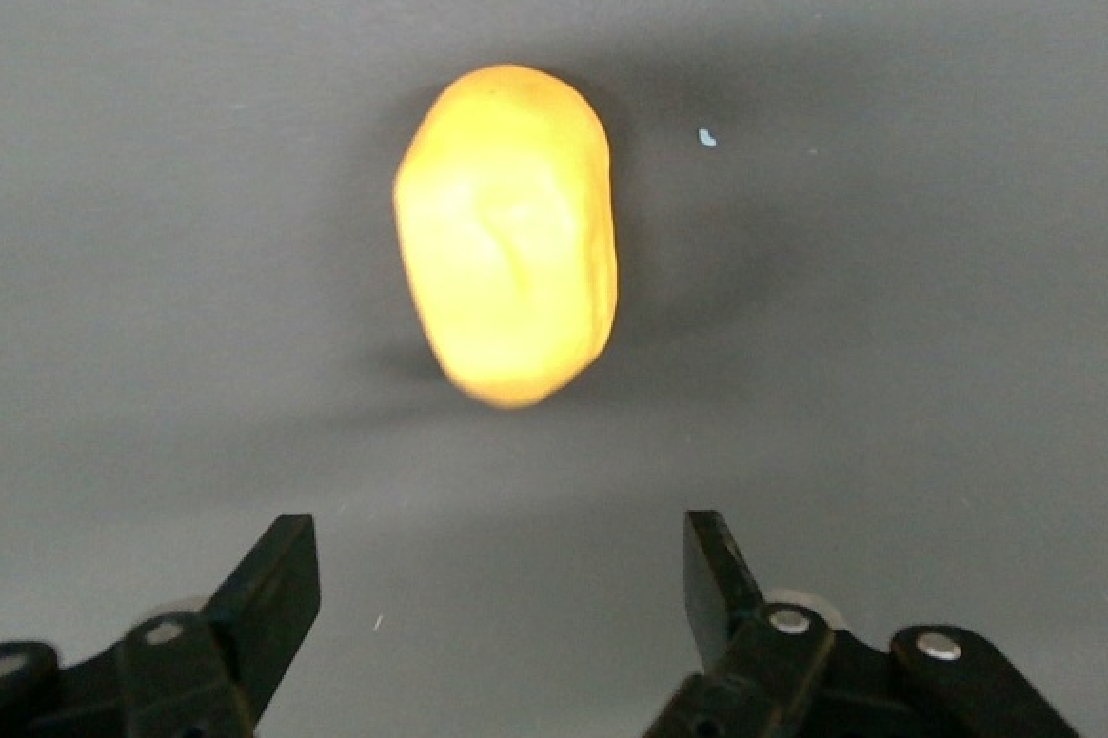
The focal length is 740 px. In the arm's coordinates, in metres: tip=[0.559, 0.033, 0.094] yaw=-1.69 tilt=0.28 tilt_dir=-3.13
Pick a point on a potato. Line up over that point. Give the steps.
Potato: pixel (503, 233)
Where the gripper would land: (506, 368)
Offset right in the image ≈ 0.002 m
Offset up in the image ≈ 0.066 m
Image right, in the arm's axes = (cos(yaw), sin(yaw)) = (cos(-1.69), sin(-1.69)) = (-0.119, -0.993)
Image up, in the arm's axes = (-sin(yaw), cos(yaw)) = (0.993, -0.119)
Move = offset right × image right + offset up × image up = 0.002 × (-0.119, -0.993) + 0.066 × (0.993, -0.119) = (0.065, -0.010) m
Target = tip + move = (0.559, 0.033) + (0.065, -0.010) = (0.624, 0.023) m
Distance to move = √(0.065² + (-0.010)²) = 0.066 m
Lined up before the move (within 0.02 m)? 0.066 ≥ 0.02, so no
